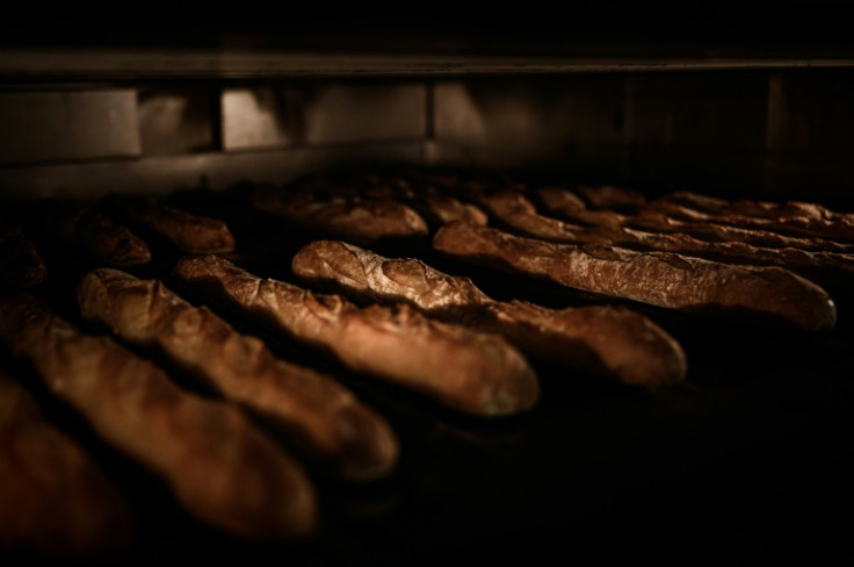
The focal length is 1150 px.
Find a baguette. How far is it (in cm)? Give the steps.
Position in the image: (649, 278)
Endpoints: (433, 239), (833, 309)
Span in the image = √((833 − 433)² + (309 − 239)²) = 406 px
Actual span ≈ 42.0 cm
Distance from the camera = focal length × actual span / span in the image = 1150 × 42.0 / 406 = 119.0 cm
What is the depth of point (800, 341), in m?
1.096
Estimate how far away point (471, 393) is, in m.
0.939
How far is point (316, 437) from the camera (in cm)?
87.6
